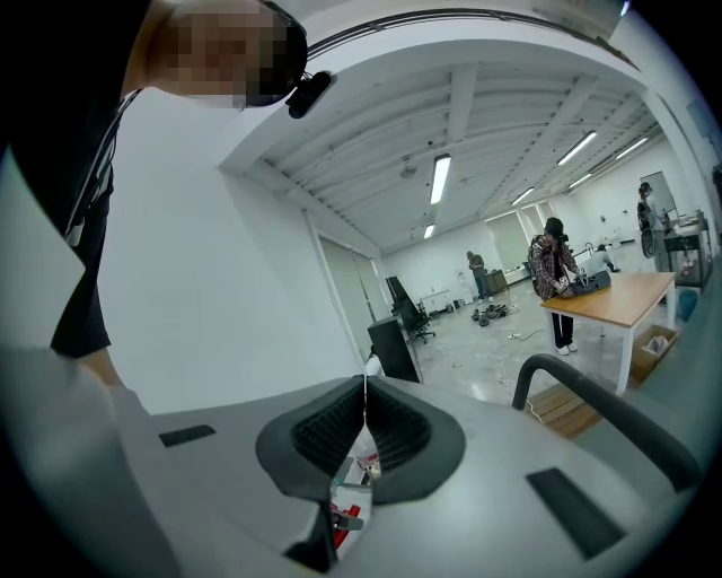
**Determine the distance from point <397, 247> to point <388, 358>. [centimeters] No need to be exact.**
roughly 380 cm

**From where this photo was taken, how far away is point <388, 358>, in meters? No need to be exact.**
roughly 2.04 m

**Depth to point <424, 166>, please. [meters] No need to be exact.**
roughly 2.02 m

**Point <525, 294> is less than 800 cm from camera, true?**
yes

